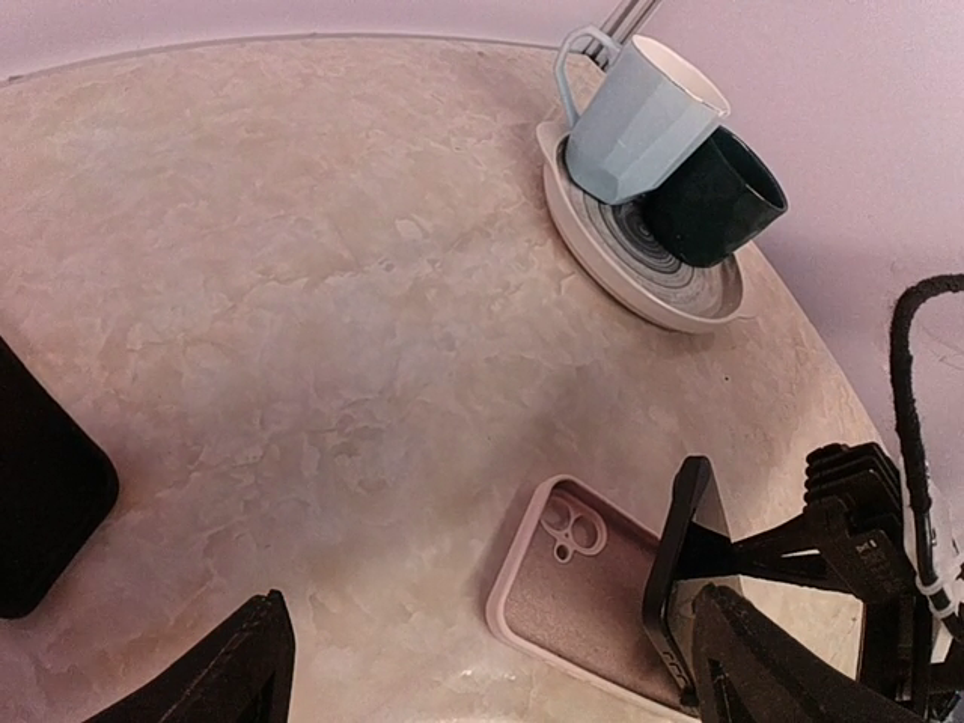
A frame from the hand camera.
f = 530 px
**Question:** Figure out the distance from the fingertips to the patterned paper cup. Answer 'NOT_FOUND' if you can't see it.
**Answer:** NOT_FOUND

**Question:** Do you have the light blue mug in sight? Reply YES or NO.
**Answer:** YES

**Question:** Find a dark cup. Give the pixel, then the depth in millimetres. Answer 'NOT_FOUND' if you can't see it.
**Answer:** (720,196), 332 mm

**Question:** Which way should I jog the tool to line it up with the plate at (663,309), left or right? Answer 'NOT_FOUND' if you can't see it.
**Answer:** Right

